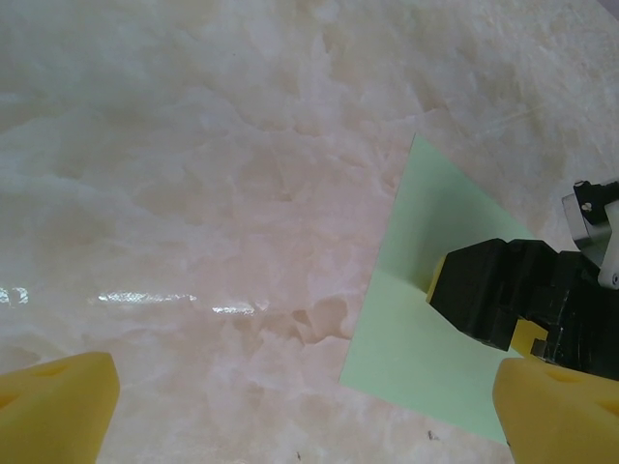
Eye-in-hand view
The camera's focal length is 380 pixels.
The actual distance between the point at (96, 391) and the point at (77, 185) is close to 0.116 meters.
The distance between the lens and the point at (555, 300) is 0.188 meters.
The point at (57, 286) sits 0.162 meters from the camera.
Along the camera's viewing axis, the point at (77, 185) is 0.170 meters out.
From where the picture was taken, the point at (96, 391) is about 0.085 meters away.
Straight-line distance, the point at (555, 300) to the point at (390, 352): 0.107 meters.
